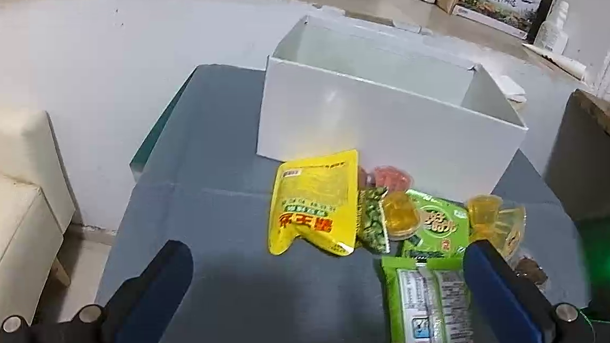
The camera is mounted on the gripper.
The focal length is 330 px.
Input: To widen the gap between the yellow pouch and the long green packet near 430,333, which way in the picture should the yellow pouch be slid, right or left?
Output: Left.
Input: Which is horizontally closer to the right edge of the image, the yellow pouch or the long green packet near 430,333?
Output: The long green packet.
